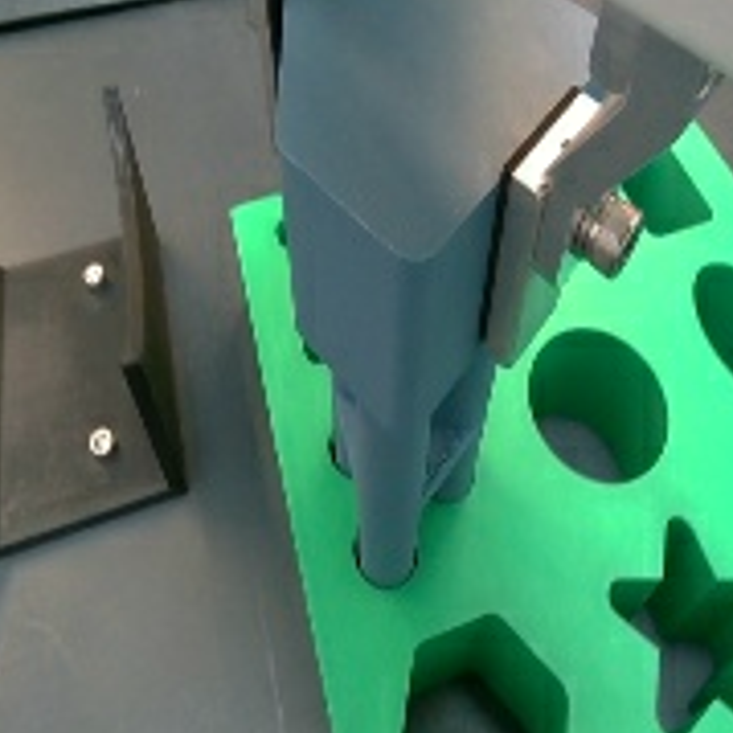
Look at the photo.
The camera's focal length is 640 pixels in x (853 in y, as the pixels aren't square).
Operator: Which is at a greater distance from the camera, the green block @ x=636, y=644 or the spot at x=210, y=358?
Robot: the spot at x=210, y=358
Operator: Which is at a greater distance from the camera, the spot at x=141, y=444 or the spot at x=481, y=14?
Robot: the spot at x=141, y=444
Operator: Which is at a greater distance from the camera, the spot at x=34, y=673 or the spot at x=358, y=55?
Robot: the spot at x=34, y=673
